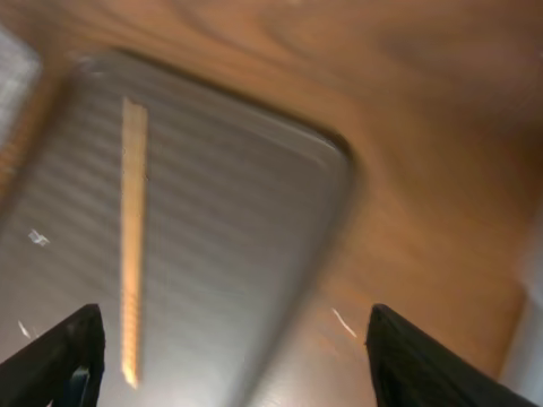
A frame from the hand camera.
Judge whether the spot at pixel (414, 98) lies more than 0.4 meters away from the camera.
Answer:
no
